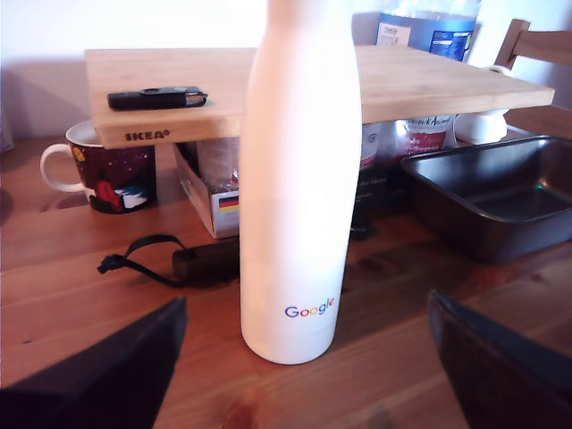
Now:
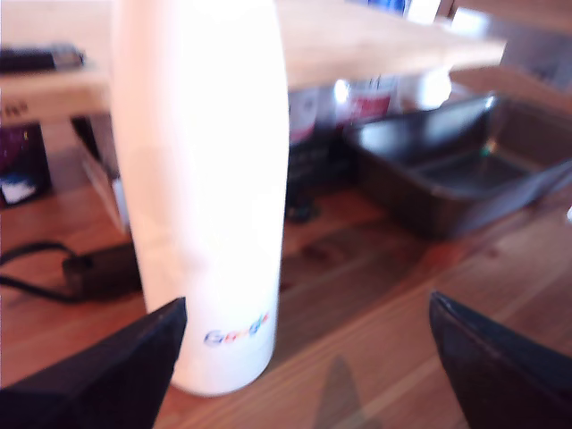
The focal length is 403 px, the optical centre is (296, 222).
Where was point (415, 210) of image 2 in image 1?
[464, 234]
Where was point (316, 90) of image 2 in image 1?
[379, 125]
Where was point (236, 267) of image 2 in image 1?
[315, 256]
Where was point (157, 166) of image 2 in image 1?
[270, 177]
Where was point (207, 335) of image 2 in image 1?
[286, 310]
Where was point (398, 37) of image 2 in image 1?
[454, 83]
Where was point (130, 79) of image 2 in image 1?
[261, 119]
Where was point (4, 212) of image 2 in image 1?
[122, 215]
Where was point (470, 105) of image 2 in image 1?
[523, 145]
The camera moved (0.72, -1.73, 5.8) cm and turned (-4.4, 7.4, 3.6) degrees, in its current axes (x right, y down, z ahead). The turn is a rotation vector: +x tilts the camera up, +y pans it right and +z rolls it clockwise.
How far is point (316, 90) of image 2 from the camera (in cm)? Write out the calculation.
Match in image 1: (379, 125)
Lens distortion: small
With the camera's turn undone = (379, 125) rotated by (4.4, -7.4, -3.6) degrees = (320, 90)
Shift in x = 320 − 316 = 4 px, too small to triangulate
Estimated depth ≈ 34.9 cm
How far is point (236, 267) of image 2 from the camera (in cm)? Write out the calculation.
Match in image 1: (315, 256)
Lens distortion: small
With the camera's turn undone = (315, 256) rotated by (4.4, -7.4, -3.6) degrees = (264, 225)
Shift in y = 225 − 267 = -42 px
Pixels from centre = 225 − 222 = 3 px
Depth = (focal length × move down − pixels from centre × move ahead) ÷ shift = (403 × (-1.73) − 3 × 5.8) ÷ (-42) = (-697.19 − 17.4) ÷ (-42) = -714.59 ÷ (-42) = 17.0 cm
